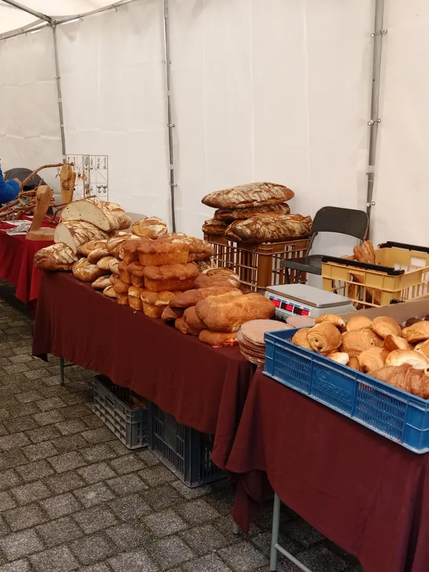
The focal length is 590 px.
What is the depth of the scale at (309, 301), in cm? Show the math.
Edges: (272, 301), (351, 300)
Actual size ≈ 34.5 cm
Size in the image = √((351 - 272)² + (301 - 300)²) = 79 px
Distance = focal length × actual size / size in the image = 590 × 34.5 / 79 = 257.7 cm
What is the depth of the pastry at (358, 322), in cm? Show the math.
Edges: (345, 327), (372, 322)
Actual size ≈ 8.9 cm
Size in the image = √((372 - 345)² + (327 - 322)²) = 27 px
Distance = focal length × actual size / size in the image = 590 × 8.9 / 27 = 194.5 cm
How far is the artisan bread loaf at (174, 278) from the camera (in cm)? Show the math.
Edges: (143, 277), (199, 274)
Actual size ≈ 25.7 cm
Size in the image = √((199 - 143)² + (277 - 274)²) = 56 px
Distance = focal length × actual size / size in the image = 590 × 25.7 / 56 = 270.8 cm
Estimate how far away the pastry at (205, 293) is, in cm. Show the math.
Edges: (171, 307), (231, 286)
Actual size ≈ 26.5 cm
Size in the image = √((231 - 171)² + (307 - 286)²) = 64 px
Distance = focal length × actual size / size in the image = 590 × 26.5 / 64 = 244.3 cm
